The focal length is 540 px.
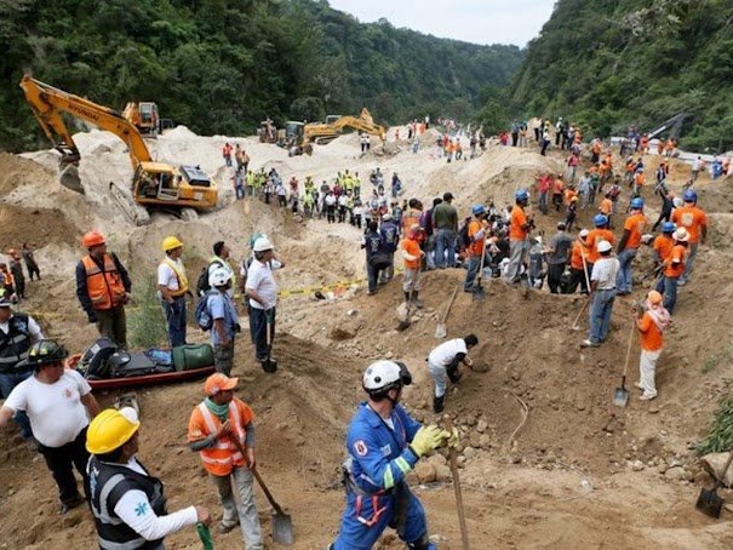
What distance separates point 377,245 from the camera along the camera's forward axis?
11487 millimetres

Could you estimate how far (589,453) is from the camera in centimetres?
739

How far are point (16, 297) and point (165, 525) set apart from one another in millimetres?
12637

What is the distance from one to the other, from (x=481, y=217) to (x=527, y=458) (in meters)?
4.69

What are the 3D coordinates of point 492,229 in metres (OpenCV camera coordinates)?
(2.94, -1.06, 12.67)

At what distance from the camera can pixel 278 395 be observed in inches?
282

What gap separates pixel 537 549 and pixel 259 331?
13.7 feet

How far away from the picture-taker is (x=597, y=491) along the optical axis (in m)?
6.60

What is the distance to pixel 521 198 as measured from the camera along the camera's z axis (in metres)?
9.85

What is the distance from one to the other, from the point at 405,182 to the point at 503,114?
3967cm

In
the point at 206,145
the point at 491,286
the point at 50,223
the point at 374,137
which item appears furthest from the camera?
the point at 374,137

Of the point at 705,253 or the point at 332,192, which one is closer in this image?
the point at 705,253

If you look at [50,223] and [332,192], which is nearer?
[50,223]

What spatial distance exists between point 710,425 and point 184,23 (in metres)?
48.1

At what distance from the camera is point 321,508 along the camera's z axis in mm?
5469

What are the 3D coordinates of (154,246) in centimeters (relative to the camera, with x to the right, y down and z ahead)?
(-681, -92, 1732)

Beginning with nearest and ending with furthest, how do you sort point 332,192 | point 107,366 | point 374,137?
point 107,366
point 332,192
point 374,137

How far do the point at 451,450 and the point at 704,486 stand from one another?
446cm

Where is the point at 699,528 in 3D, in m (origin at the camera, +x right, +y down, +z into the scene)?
(3.27, 2.49, 5.33)

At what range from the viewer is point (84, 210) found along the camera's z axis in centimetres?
1793

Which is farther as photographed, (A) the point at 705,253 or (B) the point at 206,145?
(B) the point at 206,145

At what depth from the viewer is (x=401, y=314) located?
1090 cm

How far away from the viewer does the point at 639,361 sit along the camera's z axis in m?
8.56
